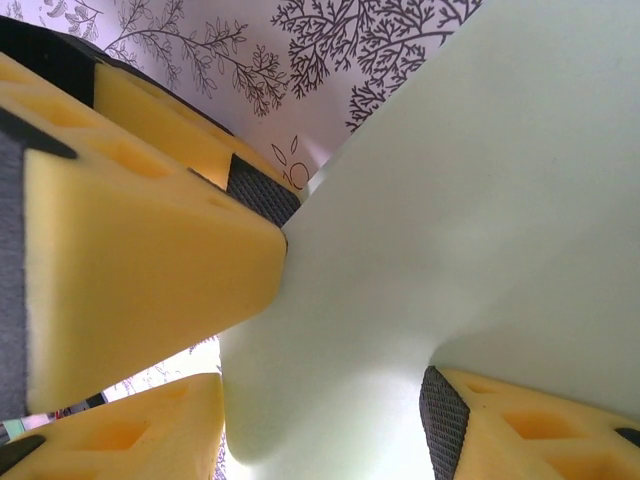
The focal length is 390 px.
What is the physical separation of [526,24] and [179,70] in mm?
112

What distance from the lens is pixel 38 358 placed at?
0.048 m

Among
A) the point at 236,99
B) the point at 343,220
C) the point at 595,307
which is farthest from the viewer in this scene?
the point at 236,99

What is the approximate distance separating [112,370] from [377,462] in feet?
0.238

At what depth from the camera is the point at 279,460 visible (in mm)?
110

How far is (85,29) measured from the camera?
7.03 inches

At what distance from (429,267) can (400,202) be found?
0.015 meters

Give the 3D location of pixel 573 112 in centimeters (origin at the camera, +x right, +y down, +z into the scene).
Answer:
(4.1, -2.1, 6.4)

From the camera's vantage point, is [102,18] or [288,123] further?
[102,18]

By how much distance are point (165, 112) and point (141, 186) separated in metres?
0.051

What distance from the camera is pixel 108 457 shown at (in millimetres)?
57

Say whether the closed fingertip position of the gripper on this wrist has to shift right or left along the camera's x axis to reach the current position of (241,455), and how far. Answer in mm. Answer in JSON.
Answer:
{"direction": "left", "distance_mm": 25}

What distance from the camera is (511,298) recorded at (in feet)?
0.246

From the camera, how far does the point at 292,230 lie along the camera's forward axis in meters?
0.095

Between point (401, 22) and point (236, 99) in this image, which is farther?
point (236, 99)

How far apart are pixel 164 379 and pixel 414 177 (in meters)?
0.177

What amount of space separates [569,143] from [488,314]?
3.5 cm

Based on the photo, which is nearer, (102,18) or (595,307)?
(595,307)

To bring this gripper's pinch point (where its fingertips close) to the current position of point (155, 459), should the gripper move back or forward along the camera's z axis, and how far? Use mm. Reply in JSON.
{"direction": "back", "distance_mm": 37}

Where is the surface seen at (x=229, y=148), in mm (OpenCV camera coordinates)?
(-23, -22, 95)

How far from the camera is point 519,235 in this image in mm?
73

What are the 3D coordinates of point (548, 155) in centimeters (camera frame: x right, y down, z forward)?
(3.9, -1.5, 6.7)

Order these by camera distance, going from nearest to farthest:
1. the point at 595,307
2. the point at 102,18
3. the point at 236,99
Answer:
the point at 595,307 < the point at 236,99 < the point at 102,18

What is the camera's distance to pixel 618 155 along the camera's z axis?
0.061 meters

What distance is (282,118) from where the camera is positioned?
10.8cm

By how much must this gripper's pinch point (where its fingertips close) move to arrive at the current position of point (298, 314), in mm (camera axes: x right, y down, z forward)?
(-7, -17, 6)

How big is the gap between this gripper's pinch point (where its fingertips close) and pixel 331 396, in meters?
0.008
